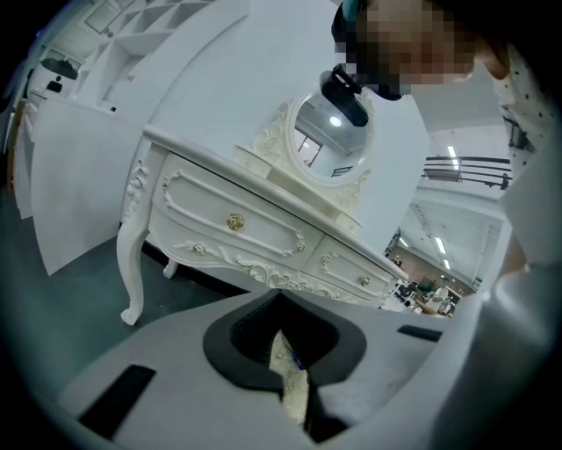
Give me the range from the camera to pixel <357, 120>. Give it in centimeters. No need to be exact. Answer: 61 cm
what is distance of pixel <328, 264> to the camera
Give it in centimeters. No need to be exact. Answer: 34 cm
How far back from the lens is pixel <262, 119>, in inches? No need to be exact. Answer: 22 in
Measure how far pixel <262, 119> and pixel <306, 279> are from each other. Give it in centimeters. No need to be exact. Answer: 72 cm
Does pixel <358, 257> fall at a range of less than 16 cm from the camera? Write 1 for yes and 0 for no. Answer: 0
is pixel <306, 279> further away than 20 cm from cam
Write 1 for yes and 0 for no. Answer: 1
